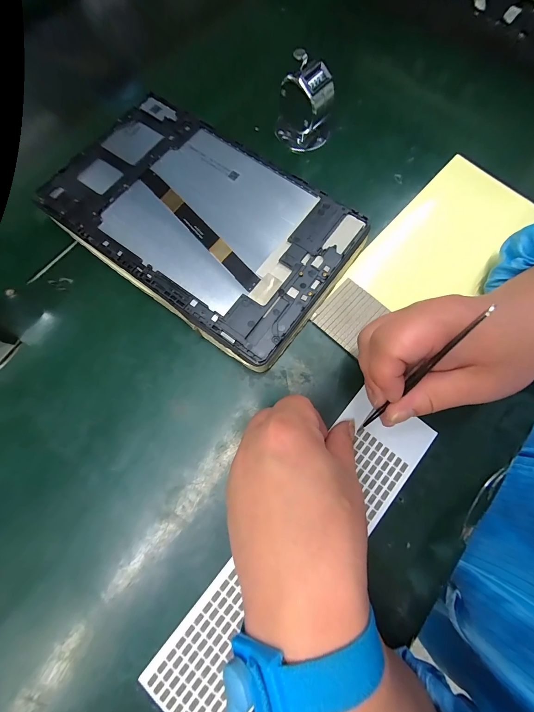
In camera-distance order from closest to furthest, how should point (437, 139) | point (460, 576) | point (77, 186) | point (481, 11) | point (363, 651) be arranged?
1. point (363, 651)
2. point (460, 576)
3. point (77, 186)
4. point (481, 11)
5. point (437, 139)

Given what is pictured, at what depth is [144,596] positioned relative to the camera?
0.624 ft

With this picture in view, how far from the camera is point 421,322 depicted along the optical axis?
0.153m

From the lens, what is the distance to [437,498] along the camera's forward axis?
209mm

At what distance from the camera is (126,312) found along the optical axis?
0.240 m

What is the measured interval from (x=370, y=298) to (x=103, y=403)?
23.1 cm

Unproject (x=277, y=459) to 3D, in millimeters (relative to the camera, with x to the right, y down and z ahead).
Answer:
(5, 51, 143)

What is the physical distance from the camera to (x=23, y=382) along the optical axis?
0.227 m

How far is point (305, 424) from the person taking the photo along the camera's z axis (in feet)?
0.508

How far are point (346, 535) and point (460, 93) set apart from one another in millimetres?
508

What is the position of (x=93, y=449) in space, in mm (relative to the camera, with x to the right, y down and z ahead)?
(-130, 70, 216)

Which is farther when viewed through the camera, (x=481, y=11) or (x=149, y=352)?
(x=481, y=11)

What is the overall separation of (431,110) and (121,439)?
0.540 meters

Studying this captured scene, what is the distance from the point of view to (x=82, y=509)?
0.205 m

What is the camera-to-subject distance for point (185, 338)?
0.236 metres

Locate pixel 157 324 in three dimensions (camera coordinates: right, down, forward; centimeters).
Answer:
(-9.0, -2.6, 23.8)

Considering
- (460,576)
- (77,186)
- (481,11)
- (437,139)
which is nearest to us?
(460,576)

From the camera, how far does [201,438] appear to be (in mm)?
217

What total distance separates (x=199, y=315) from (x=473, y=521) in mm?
245

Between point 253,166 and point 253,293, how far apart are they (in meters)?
0.121

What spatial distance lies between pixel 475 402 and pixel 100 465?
256mm

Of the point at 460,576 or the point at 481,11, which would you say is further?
the point at 481,11

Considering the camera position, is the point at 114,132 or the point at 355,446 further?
the point at 114,132
